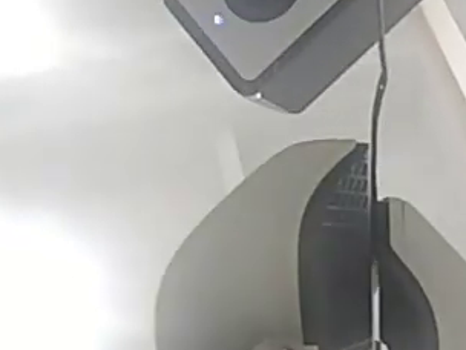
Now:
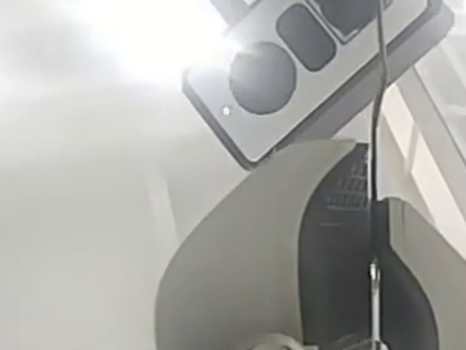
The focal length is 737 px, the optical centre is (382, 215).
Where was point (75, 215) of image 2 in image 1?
[145, 171]
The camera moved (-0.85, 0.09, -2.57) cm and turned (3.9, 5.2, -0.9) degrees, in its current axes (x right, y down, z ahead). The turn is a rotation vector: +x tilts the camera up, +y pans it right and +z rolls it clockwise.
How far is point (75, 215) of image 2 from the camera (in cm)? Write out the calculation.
Match in image 1: (145, 171)
Lens distortion: small
With the camera's turn undone = (145, 171) rotated by (-3.9, -5.2, 0.9) degrees = (70, 216)
Parallax in x = 70 - 75 = -5 px, too small to triangulate
Depth by eye: about 442.9 cm
